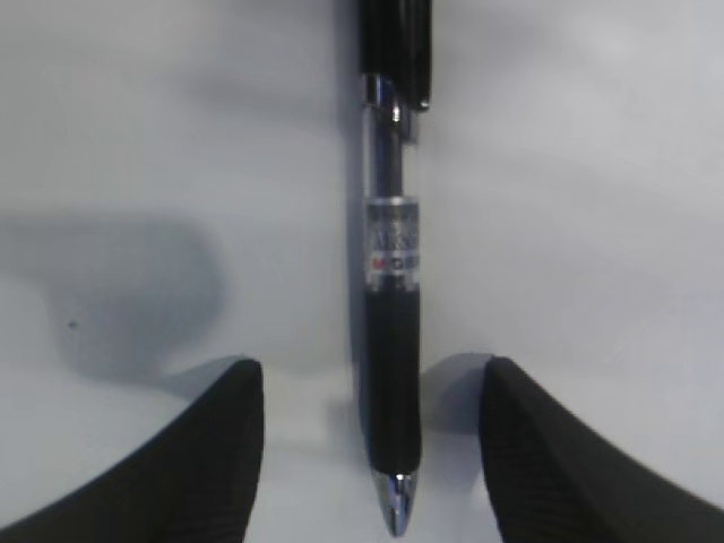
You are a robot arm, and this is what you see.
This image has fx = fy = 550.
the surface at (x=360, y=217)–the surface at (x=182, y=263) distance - 4 cm
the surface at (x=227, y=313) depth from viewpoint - 12 cm
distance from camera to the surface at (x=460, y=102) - 11 cm
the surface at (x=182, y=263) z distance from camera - 12 cm
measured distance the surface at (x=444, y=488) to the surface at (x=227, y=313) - 6 cm
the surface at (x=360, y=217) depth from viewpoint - 12 cm
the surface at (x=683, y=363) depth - 12 cm
